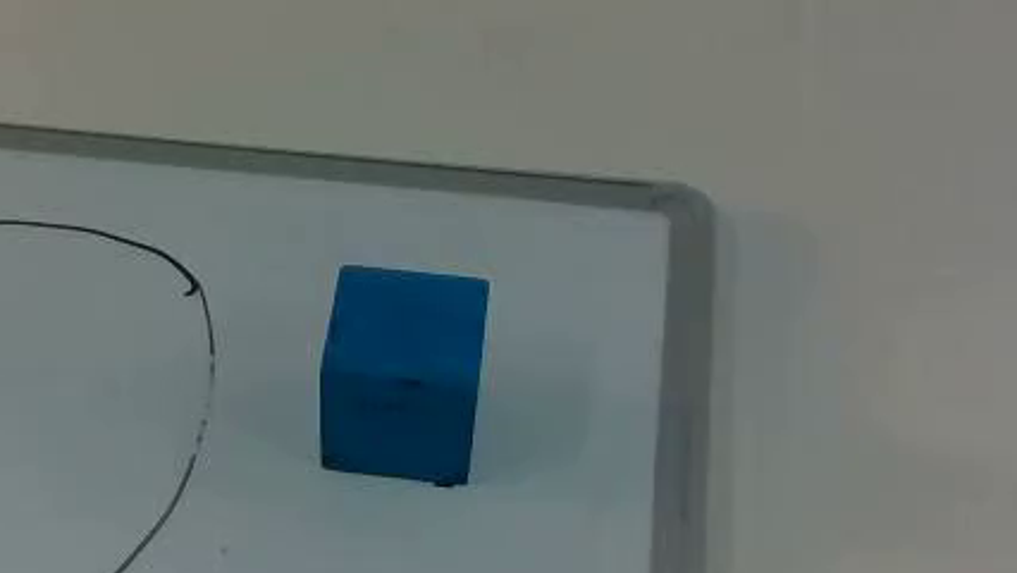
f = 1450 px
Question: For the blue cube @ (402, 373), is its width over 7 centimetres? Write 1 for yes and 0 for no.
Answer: 0

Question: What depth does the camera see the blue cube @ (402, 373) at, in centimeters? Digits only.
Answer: 43.9

